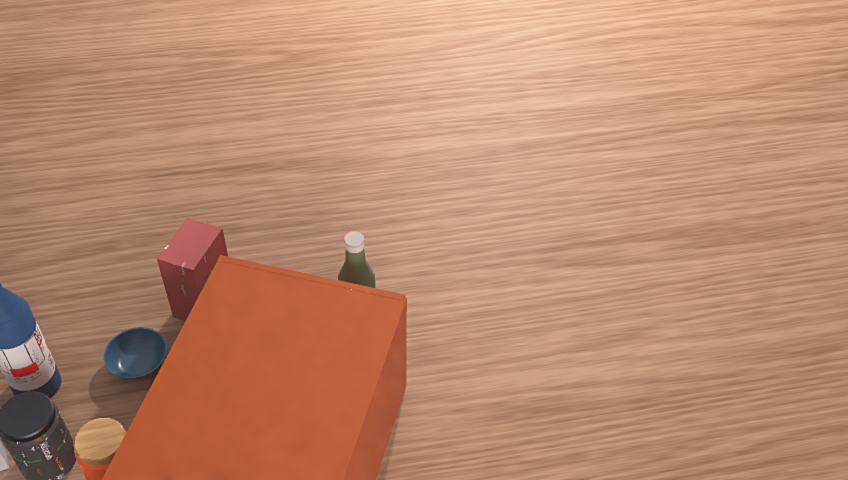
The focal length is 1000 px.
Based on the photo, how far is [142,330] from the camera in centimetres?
166.6

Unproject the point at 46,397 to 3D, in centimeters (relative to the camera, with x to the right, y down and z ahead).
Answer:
(-54.8, 22.8, 145.0)

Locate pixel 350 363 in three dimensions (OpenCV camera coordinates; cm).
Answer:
(-10.2, 17.1, 138.2)

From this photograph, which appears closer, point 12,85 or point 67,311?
point 67,311

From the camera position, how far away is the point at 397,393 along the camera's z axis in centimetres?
155.5

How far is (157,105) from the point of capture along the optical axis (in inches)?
82.04

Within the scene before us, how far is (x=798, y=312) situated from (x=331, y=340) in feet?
2.798

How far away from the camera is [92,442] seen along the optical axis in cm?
138.1

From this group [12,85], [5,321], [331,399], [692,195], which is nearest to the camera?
[331,399]

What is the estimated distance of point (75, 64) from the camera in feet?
7.119

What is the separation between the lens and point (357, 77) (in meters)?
2.154

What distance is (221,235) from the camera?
1652 millimetres

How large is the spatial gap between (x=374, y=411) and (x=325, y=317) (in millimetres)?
154

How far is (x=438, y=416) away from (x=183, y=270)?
18.47 inches

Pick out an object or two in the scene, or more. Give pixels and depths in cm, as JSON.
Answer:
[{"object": "jar", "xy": [37, 436], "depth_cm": 141.7}]

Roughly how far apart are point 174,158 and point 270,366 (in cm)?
74.5

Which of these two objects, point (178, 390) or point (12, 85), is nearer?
point (178, 390)

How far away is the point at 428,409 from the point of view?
5.255ft
